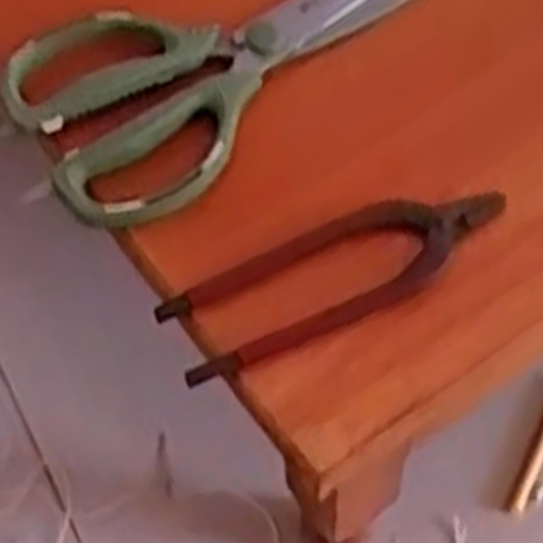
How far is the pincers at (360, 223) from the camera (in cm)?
52.7
